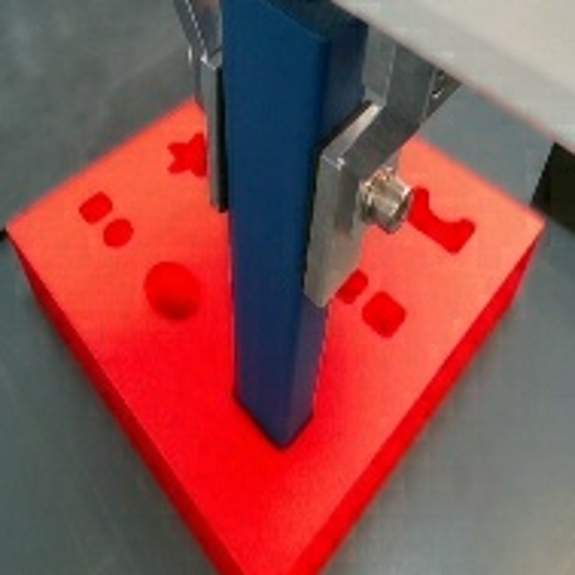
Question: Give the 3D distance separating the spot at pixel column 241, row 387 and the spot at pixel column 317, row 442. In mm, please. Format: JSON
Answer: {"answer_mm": 38}

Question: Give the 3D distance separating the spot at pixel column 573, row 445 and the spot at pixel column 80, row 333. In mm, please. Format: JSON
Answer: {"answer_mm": 268}

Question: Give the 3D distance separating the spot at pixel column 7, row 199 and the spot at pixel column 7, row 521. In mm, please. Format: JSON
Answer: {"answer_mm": 189}

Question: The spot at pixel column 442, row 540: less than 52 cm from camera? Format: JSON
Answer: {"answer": true}

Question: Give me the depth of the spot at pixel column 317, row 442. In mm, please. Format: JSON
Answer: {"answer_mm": 209}

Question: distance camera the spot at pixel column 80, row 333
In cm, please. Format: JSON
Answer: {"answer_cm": 23.6}

